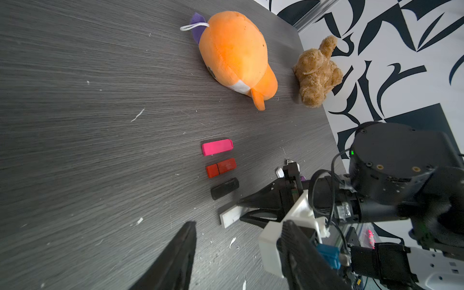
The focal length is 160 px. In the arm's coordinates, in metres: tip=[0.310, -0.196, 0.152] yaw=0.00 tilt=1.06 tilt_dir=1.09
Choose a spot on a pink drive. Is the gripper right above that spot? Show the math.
Pink drive: at (220, 146)
Where the gripper would land: (163, 224)
Offset right in the picture ~ 0.068 m
Offset up in the picture ~ 0.106 m
Picture right, in the arm's axes = (cos(yaw), sin(yaw)) = (cos(0.00), sin(0.00)) = (1.000, 0.000)
Picture up, in the arm's axes = (-sin(yaw), cos(yaw)) = (0.000, 1.000)
Move = offset right * picture right + offset up * picture up = 0.068 * (1.000, 0.000) + 0.106 * (0.000, 1.000) = (0.068, 0.106) m
Target = tip + move = (0.310, -0.196) + (0.068, 0.106) = (0.378, -0.090) m
Distance to move = sqrt(0.068**2 + 0.106**2) = 0.126 m
Lined up (within 0.02 m)? 0.126 >= 0.02, so no
